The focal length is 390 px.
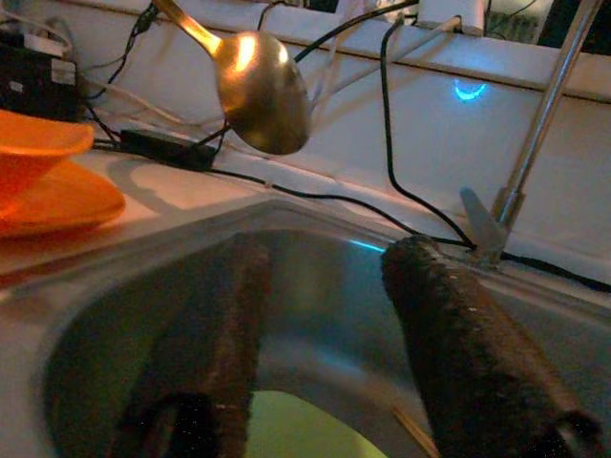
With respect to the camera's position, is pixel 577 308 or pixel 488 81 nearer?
pixel 577 308

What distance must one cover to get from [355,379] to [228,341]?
0.407 meters

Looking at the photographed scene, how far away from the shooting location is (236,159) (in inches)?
22.69

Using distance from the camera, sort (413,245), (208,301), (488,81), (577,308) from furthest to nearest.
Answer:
(488,81), (577,308), (413,245), (208,301)

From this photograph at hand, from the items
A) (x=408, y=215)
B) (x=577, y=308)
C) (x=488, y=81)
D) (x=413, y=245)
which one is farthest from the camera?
(x=408, y=215)

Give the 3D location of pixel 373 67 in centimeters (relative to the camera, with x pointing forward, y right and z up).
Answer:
(43.5, 7.8, 17.9)

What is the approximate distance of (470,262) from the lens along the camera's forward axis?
42.3cm

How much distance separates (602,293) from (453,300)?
463 mm

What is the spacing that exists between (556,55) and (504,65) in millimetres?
46

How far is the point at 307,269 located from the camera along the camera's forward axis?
42.8 cm

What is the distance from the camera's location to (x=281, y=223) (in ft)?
1.406

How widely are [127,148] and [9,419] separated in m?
0.488

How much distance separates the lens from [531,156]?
15.48 inches

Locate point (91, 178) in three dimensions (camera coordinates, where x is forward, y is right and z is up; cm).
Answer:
(35.1, -19.8, 4.2)

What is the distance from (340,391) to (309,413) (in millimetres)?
51

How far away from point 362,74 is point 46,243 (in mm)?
352

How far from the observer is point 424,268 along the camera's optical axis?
0.084 meters

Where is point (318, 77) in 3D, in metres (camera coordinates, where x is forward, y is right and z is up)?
(0.493, 0.016, 0.189)

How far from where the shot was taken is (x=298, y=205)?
491 mm

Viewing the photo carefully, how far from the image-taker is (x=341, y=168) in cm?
52.6

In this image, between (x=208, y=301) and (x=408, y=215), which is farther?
(x=408, y=215)

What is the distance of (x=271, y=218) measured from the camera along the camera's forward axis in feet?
1.427

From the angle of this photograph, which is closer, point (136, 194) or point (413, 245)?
point (413, 245)
